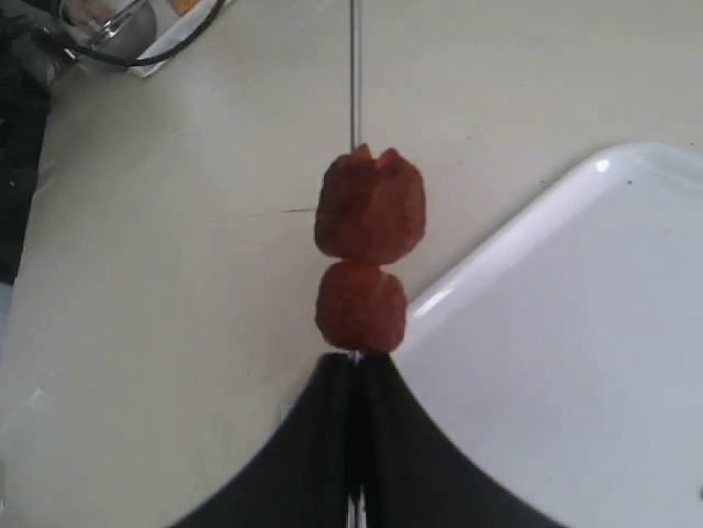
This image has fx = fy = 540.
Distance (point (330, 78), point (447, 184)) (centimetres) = 26.3
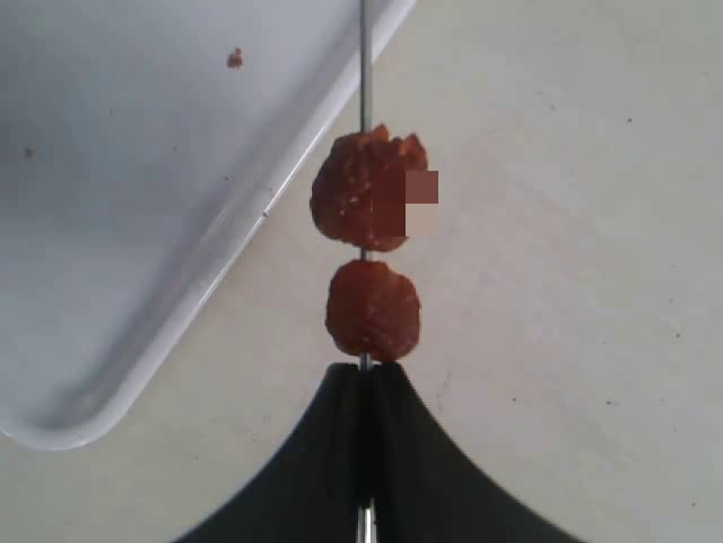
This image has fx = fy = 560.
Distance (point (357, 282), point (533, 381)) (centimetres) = 8.4
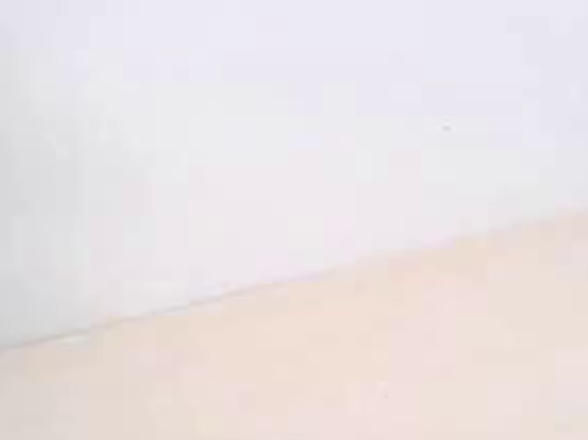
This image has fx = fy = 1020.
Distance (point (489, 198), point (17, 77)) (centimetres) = 30.5
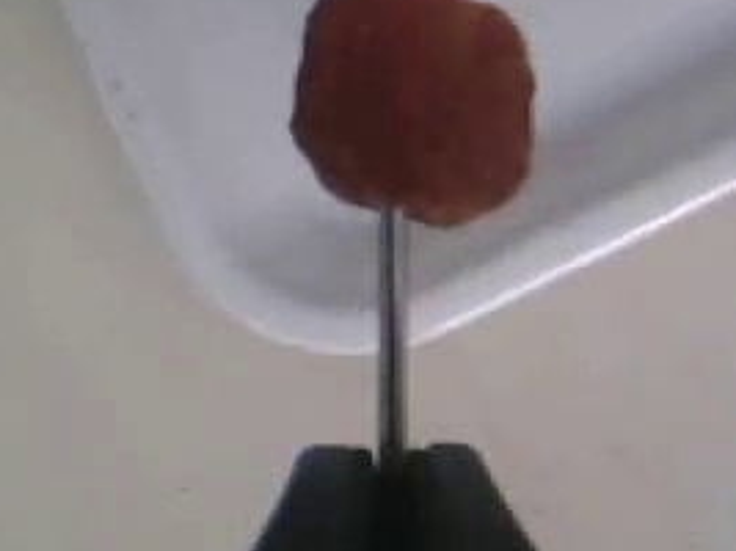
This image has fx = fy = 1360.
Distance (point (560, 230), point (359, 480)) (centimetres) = 7.9
